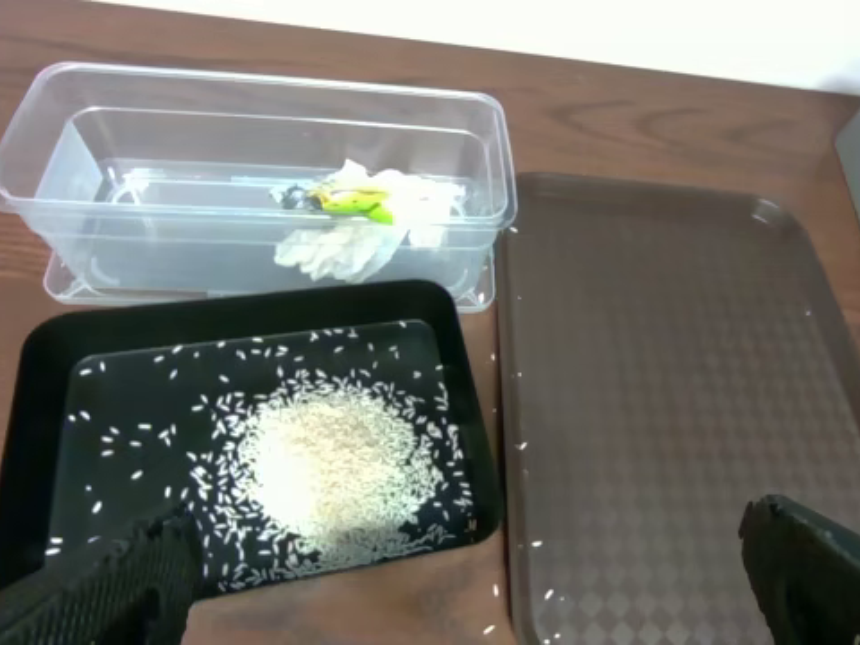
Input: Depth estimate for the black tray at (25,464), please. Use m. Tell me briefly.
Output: Close to 0.330 m.
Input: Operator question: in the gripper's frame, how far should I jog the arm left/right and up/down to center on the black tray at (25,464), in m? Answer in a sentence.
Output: Move the gripper 0.254 m left and 0.146 m down.
